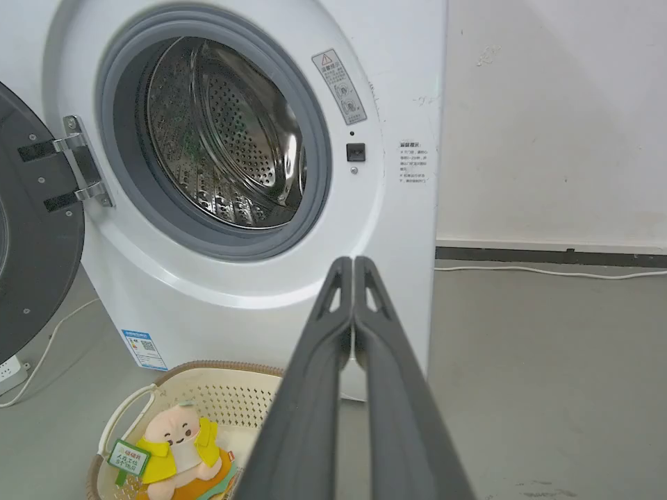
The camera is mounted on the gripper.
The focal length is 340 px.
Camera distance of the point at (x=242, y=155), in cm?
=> 84.6 cm
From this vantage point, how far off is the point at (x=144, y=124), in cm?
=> 52.7 cm
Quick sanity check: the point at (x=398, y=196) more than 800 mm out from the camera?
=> no
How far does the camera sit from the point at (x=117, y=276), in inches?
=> 23.6 in
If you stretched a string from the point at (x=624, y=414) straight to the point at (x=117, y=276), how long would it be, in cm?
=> 91.9 cm
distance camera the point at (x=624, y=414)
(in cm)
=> 56.3 cm
